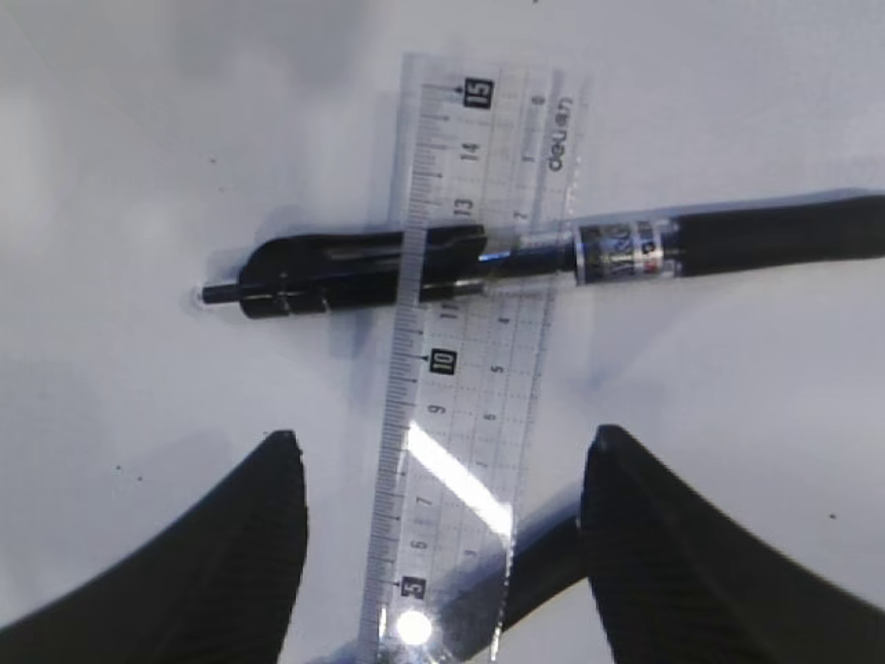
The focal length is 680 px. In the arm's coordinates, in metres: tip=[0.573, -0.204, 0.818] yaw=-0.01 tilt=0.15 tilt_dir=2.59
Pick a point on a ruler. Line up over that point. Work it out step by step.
Ruler: pixel (465, 360)
Where the gripper would land: (445, 411)
Offset right in the image ≈ 0.004 m
Offset up in the image ≈ 0.010 m
Image right, in the arm's axes = (cos(yaw), sin(yaw)) = (cos(-0.01), sin(-0.01)) = (1.000, -0.010)
Image up, in the arm's axes = (-sin(yaw), cos(yaw)) = (0.010, 1.000)
Move = offset right × image right + offset up × image up = 0.004 × (1.000, -0.010) + 0.010 × (0.010, 1.000) = (0.004, 0.010) m
Target = tip + move = (0.573, -0.204) + (0.004, 0.010) = (0.577, -0.194) m
Length of the move = √(0.004² + 0.010²) = 0.011 m
Lined up before the move (within 0.02 m)? 0.011 < 0.02, so yes
